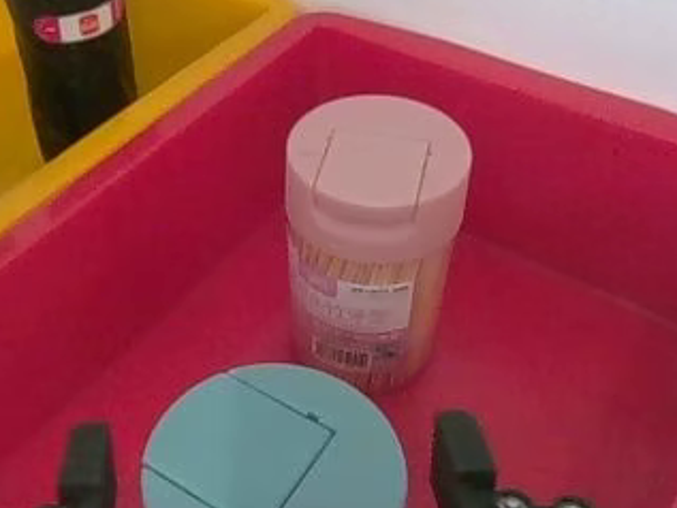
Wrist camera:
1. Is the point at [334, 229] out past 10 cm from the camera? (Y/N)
Y.
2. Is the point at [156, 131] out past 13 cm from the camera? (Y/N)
Y.
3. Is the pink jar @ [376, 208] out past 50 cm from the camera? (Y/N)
N.
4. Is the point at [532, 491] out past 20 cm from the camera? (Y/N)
Y.
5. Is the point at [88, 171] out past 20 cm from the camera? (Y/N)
Y.
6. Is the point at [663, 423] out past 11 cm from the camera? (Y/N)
Y.
